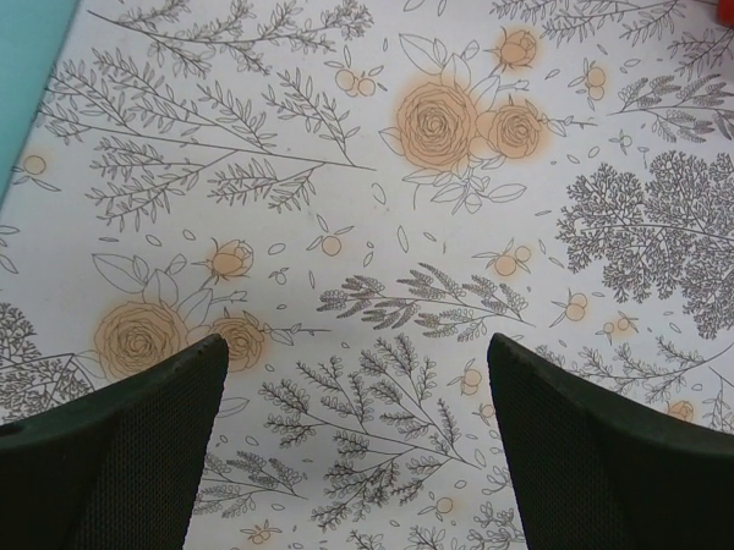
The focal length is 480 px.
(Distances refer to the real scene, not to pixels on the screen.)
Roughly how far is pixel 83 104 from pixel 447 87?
163mm

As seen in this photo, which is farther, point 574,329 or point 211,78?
point 574,329

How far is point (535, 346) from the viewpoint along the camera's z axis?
0.252 metres

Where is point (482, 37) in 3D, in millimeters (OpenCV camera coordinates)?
(56, -115, 234)

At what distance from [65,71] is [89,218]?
0.062 m

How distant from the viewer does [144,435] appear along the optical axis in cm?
9.3

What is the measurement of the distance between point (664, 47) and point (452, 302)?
0.174 metres

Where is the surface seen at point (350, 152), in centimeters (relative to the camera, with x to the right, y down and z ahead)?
(-0.8, -5.8, 22.6)

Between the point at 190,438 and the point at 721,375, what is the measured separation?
0.294 m

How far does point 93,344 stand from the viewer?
8.33 inches

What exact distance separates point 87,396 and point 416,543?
0.688 ft

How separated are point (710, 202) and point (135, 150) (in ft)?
0.970

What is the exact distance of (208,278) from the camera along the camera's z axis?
219 mm

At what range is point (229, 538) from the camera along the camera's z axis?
0.754ft

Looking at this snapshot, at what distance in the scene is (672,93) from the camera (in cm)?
25.5

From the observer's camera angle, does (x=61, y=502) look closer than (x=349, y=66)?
Yes

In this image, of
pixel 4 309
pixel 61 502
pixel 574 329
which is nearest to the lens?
pixel 61 502

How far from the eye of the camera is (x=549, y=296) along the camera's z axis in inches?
9.89

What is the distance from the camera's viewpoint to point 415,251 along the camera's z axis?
23.6 centimetres

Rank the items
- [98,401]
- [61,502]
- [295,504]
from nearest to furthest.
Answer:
[61,502]
[98,401]
[295,504]

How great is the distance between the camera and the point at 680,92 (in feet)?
0.839

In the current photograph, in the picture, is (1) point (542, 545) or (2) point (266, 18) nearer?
(1) point (542, 545)

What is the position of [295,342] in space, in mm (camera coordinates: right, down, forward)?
(-34, 32, 228)
